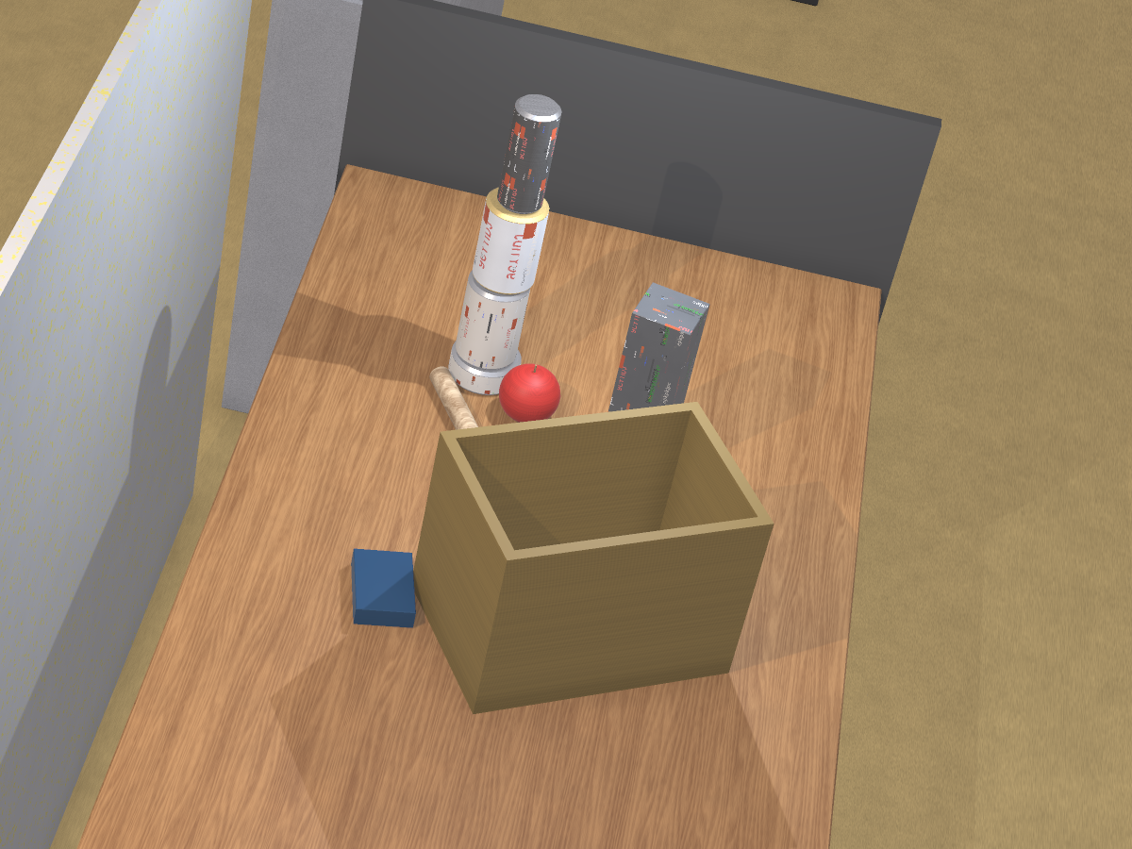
Operator: Quick one: depth of pixel (984, 131)? Roughly is fine.
Robot: roughly 516cm
Operator: What's the depth to the can @ (528, 154)? Roughly is fine.
Robot: roughly 301cm
Operator: Straight-line distance, the box @ (383, 588) to pixel (318, 83)? Roughly is fine.
Robot: roughly 108cm
